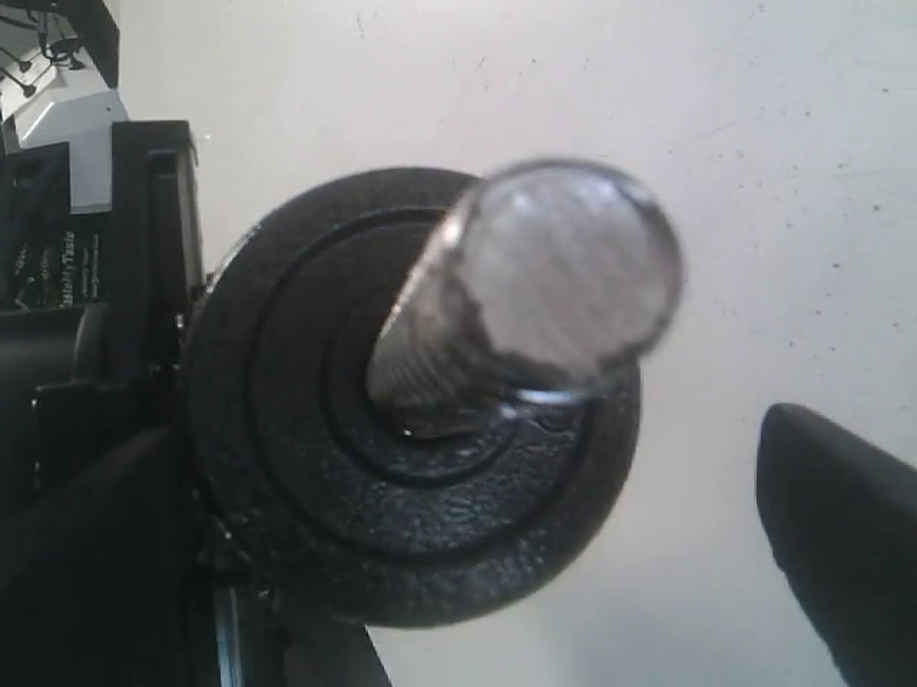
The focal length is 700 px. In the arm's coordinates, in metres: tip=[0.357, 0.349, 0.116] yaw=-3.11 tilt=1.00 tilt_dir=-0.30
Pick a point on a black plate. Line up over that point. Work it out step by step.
Black plate: at (417, 473)
Spot straight below the gripper: (816, 424)
Error right in the image: about 0.013 m, ignoring height (the point only appears left of the landing spot because of the viewpoint)
Error up in the image: about 0.012 m, ignoring height (the point only appears below the landing spot because of the viewpoint)
Image right, in the arm's axes = (cos(yaw), sin(yaw)) = (cos(-3.11), sin(-3.11)) = (-1.000, -0.032)
Image up, in the arm's axes = (-sin(yaw), cos(yaw)) = (0.032, -1.000)
Move = error right * image right + error up * image up = 0.013 * (-1.000, -0.032) + 0.012 * (0.032, -1.000) = (-0.013, -0.012) m
Target = tip + move = (0.357, 0.349) + (-0.013, -0.012) = (0.344, 0.337) m
Distance to move = sqrt((-0.013)^2 + (-0.012)^2) = 0.018 m
Lined up before moving (within 0.02 m)? 0.018 < 0.02, so yes
